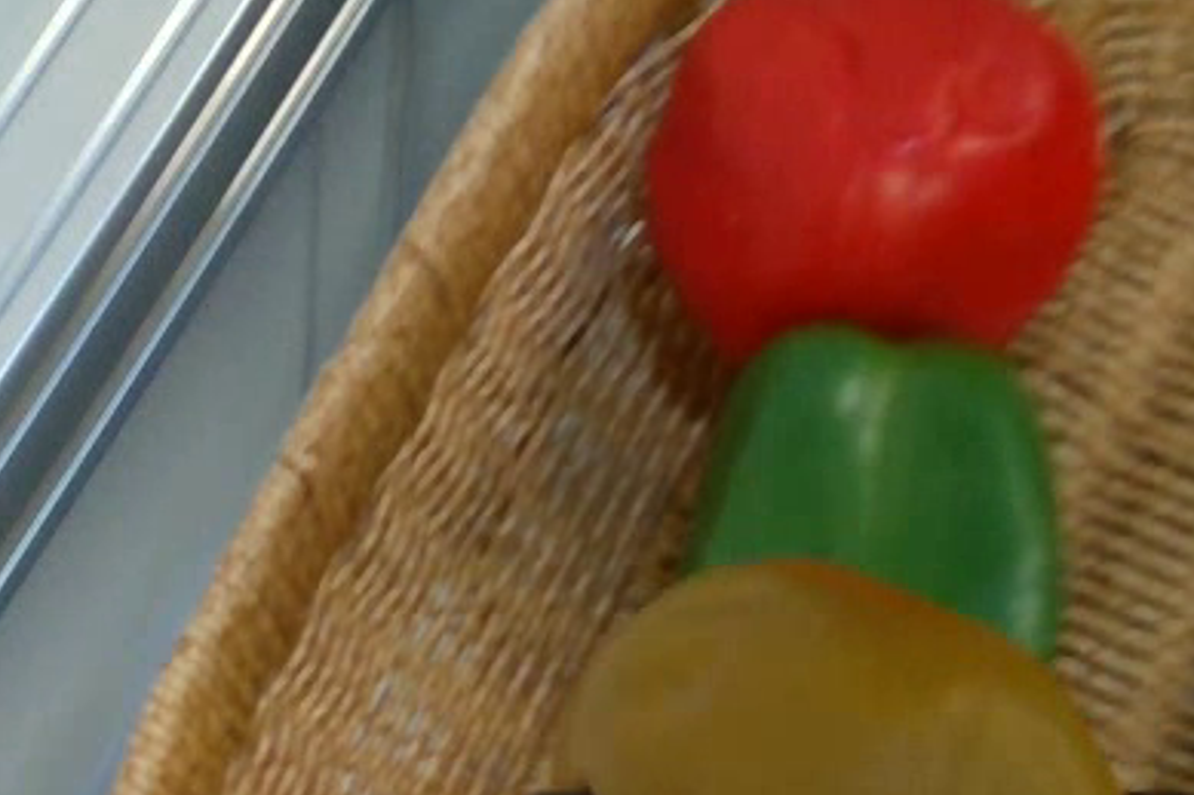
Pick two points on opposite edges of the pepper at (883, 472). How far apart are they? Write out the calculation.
True size ≈ 5.4 cm
Edges: (717, 433), (1055, 514)
Apparent size = √((1055 - 717)² + (514 - 433)²) = 348 px
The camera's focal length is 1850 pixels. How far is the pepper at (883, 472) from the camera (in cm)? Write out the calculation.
Distance = focal length · true size / apparent size = 1850 · 5.4 / 348 = 28.7 cm
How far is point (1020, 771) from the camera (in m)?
0.161
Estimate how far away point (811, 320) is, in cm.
29.9
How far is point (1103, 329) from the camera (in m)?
0.345
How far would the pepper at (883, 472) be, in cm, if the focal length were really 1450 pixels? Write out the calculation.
Distance = focal length · true size / apparent size = 1450 · 5.4 / 348 = 22.5 cm
